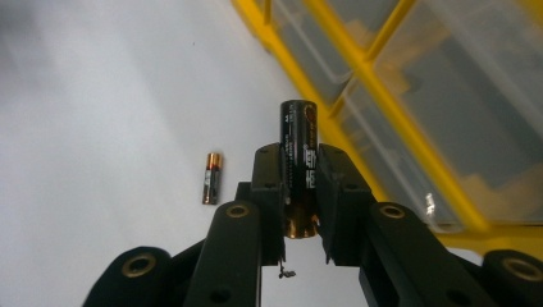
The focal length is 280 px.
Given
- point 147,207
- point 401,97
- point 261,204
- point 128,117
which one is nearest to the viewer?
point 261,204

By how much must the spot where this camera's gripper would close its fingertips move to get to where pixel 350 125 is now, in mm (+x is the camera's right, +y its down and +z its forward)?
(60, -30, 129)

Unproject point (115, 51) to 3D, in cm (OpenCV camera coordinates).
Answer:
(-17.1, -11.2, 30.5)

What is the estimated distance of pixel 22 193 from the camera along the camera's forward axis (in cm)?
26.4

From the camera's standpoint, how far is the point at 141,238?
0.259m

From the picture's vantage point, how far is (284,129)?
0.347 ft

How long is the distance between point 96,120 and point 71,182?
65 millimetres

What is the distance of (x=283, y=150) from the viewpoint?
107 millimetres

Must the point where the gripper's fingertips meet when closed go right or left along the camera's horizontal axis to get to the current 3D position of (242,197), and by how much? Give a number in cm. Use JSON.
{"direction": "left", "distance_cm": 1.8}

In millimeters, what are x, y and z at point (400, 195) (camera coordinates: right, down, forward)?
(104, 34, 223)

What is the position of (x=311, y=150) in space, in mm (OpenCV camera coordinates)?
(15, -1, 103)

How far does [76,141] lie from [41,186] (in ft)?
0.170

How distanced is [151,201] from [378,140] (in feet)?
0.693

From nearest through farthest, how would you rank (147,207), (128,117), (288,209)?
(288,209), (147,207), (128,117)

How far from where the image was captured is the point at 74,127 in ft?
0.926

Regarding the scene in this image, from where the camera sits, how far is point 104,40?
308mm

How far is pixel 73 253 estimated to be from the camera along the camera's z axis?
0.830 ft

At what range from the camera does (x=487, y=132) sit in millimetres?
125

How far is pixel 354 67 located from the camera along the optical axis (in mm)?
186

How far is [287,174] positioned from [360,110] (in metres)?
0.115

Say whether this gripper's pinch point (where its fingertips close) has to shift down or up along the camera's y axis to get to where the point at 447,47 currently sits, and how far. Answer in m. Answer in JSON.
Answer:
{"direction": "up", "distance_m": 0.053}

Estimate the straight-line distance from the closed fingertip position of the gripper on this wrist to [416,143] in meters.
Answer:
0.097

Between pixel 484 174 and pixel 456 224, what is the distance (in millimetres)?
45

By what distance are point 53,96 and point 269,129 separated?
0.229m

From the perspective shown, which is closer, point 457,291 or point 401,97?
point 457,291

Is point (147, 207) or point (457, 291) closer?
point (457, 291)

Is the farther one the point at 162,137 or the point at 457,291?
the point at 162,137
